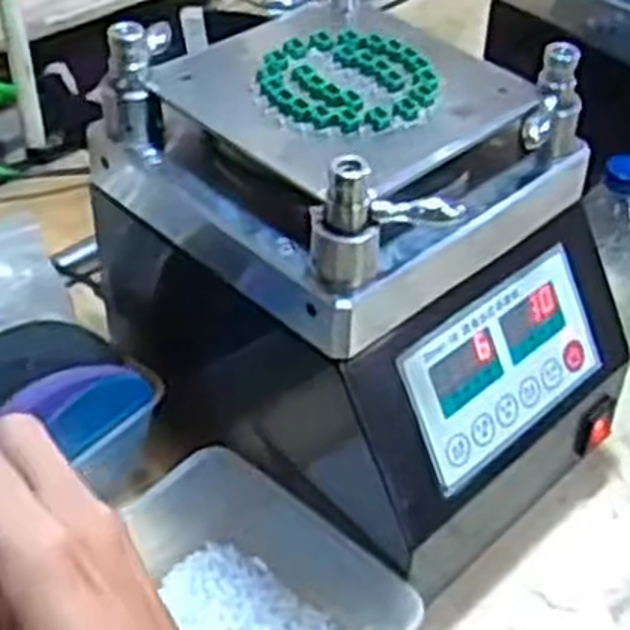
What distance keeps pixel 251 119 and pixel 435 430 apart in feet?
0.655

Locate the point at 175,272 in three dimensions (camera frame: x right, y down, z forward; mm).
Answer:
(-92, -29, 723)

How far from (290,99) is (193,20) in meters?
0.642

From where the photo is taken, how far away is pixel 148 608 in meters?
0.358

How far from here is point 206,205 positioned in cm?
59.2

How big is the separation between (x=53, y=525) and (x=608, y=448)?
521mm

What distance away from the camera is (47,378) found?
26.44 inches

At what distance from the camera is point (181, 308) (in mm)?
725

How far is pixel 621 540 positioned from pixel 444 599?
0.139 m

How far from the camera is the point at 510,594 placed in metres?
0.686

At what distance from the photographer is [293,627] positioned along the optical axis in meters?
0.654

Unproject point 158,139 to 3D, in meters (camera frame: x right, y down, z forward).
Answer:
(-0.091, -0.104, 0.635)

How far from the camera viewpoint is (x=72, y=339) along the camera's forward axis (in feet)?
2.319

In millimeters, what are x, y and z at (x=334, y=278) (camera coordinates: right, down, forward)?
(10, -19, 542)

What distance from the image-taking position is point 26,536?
34.5 cm

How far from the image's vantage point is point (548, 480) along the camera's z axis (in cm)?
70.5

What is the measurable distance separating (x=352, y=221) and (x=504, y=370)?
6.45 inches
